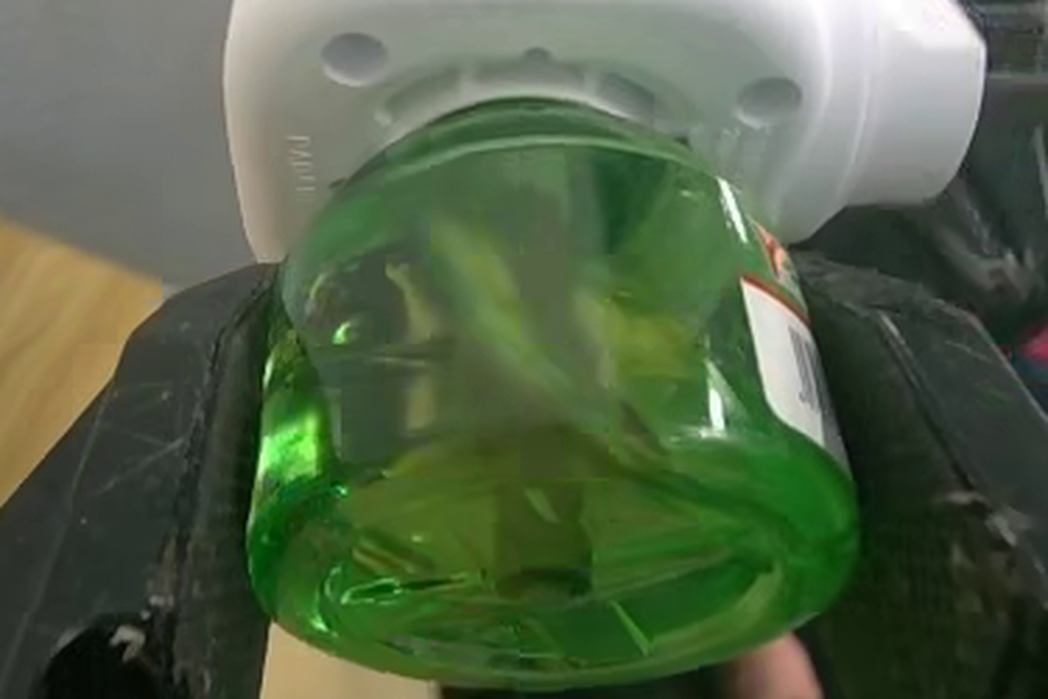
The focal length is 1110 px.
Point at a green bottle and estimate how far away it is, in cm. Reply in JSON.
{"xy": [551, 468], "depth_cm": 6.8}
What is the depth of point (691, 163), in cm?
8.1
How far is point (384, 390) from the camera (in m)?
0.07
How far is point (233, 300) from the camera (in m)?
0.09
